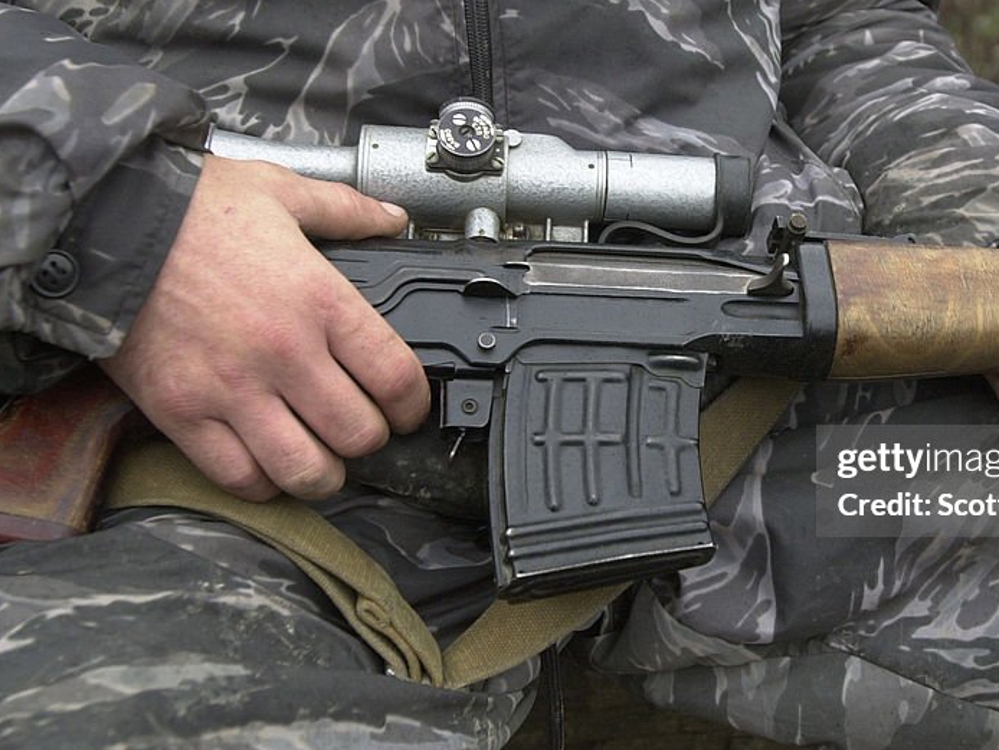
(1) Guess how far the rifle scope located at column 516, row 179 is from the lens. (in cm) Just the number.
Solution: 81.0
